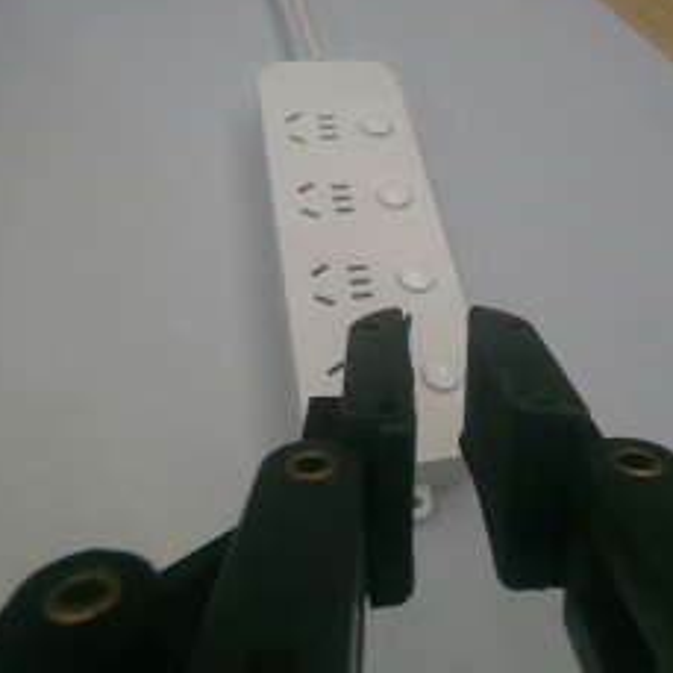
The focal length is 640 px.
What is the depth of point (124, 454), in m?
0.23
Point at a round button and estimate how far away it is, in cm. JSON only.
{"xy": [374, 121], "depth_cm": 28.6}
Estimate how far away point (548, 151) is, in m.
0.34
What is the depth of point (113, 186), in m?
0.29
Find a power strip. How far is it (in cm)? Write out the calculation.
Location: (360, 236)
Edges: (287, 296), (454, 274)
Size in pixels = sqrt((454 - 287)^2 + (296 - 274)^2) = 168 px
True size: about 6.5 cm
Distance = focal length * true size / size in pixels = 640 * 6.5 / 168 = 24.8 cm
